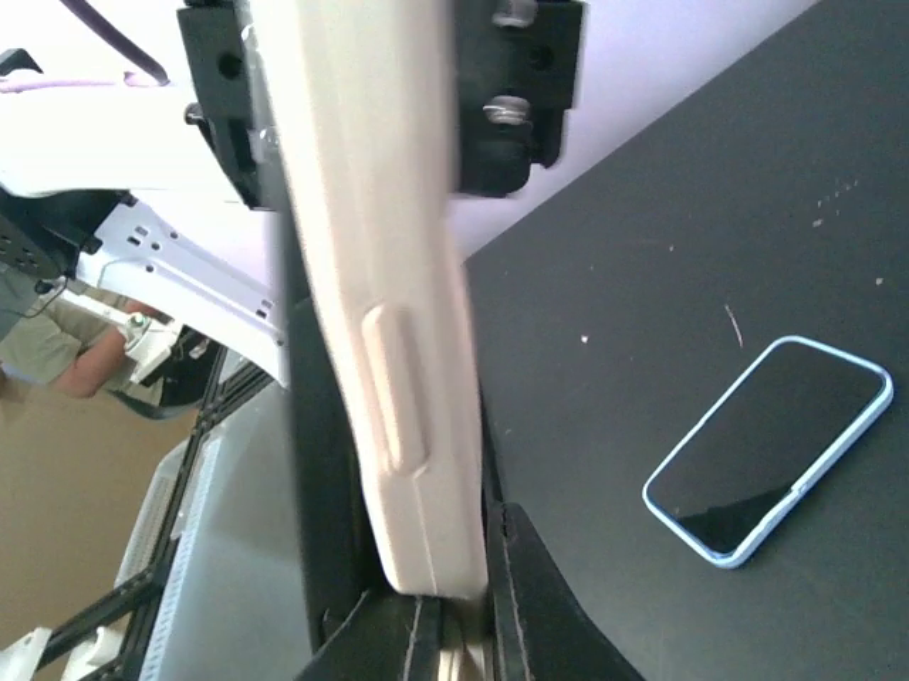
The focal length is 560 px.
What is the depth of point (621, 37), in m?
0.639
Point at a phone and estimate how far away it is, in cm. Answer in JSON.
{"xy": [803, 403], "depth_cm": 34.0}
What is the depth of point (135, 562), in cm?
117.0
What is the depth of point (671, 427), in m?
0.402
